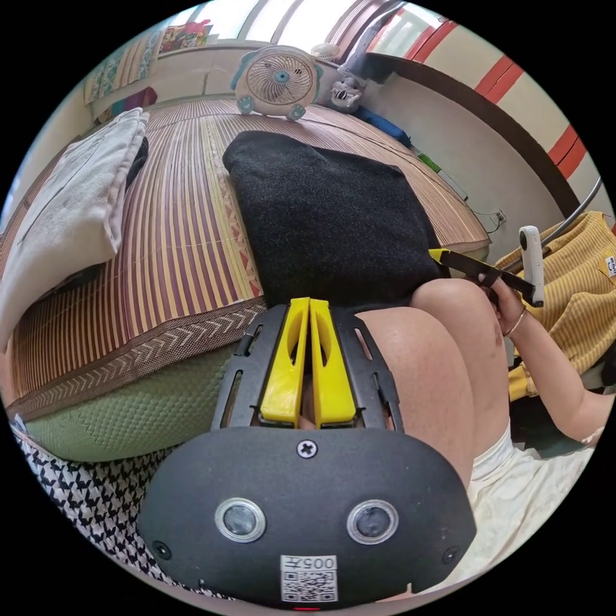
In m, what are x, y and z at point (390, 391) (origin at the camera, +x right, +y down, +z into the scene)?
(0.034, 0.035, 0.070)

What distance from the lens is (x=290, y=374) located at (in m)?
0.08

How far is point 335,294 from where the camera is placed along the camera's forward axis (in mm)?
221

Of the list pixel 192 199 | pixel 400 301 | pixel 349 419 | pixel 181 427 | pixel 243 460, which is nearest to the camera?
pixel 243 460

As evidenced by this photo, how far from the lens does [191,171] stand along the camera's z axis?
0.687ft

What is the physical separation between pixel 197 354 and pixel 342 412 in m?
0.15

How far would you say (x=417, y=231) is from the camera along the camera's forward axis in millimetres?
306

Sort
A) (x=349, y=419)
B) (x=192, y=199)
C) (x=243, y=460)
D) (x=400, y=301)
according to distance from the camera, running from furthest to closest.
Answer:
(x=400, y=301) → (x=192, y=199) → (x=349, y=419) → (x=243, y=460)

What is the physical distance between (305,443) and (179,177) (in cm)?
36.9

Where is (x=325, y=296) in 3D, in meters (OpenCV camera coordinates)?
(0.016, -0.017, 0.217)

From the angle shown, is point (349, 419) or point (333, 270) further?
point (333, 270)

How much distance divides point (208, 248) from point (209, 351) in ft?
0.39

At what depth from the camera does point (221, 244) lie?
0.20m

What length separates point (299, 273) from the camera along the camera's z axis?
0.20 m

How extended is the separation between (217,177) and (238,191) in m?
0.09

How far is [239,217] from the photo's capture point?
217 millimetres

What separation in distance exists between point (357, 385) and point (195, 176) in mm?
357

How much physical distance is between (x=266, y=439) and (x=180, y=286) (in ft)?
0.57

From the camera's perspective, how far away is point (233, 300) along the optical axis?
0.18 m

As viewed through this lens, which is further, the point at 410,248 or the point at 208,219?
the point at 410,248

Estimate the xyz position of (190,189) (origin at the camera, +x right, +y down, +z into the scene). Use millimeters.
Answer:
(-182, -182, 198)

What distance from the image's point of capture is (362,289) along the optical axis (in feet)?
0.77

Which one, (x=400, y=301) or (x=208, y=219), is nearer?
(x=208, y=219)
